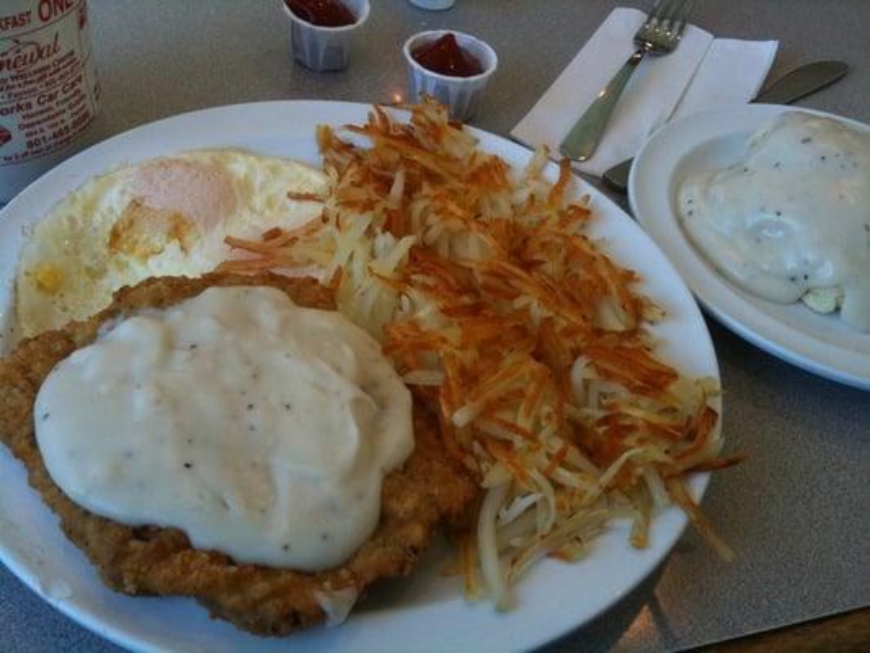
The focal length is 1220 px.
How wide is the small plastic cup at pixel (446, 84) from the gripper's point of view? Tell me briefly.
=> About 4.0 centimetres across.
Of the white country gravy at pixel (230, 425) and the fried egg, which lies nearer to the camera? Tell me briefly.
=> The white country gravy is the nearer one.
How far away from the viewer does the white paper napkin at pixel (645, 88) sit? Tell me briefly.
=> Close to 60.1 centimetres.
